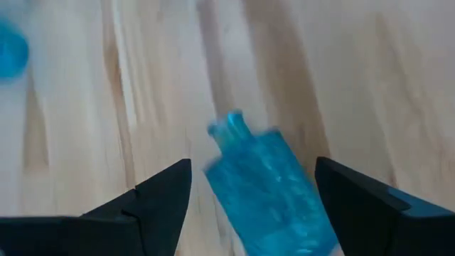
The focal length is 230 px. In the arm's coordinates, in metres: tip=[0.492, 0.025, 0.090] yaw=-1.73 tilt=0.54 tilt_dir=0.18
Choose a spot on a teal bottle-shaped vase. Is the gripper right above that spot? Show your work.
Teal bottle-shaped vase: pixel (266, 185)
Spot straight below the gripper: (262, 165)
Offset right in the picture ≈ 0.003 m
Offset up in the picture ≈ -0.014 m
Picture right, in the arm's axes = (cos(yaw), sin(yaw)) = (cos(-1.73), sin(-1.73)) = (-0.159, -0.987)
Picture up, in the arm's axes = (-sin(yaw), cos(yaw)) = (0.987, -0.159)
Move = offset right × picture right + offset up × picture up = 0.003 × (-0.159, -0.987) + (-0.014) × (0.987, -0.159) = (-0.014, -0.001) m
New position = tip + move = (0.492, 0.025) + (-0.014, -0.001) = (0.478, 0.024) m
Distance to move = √((-0.014)² + (-0.001)²) = 0.014 m
Lined up (within 0.02 m)? 0.014 < 0.02, so yes
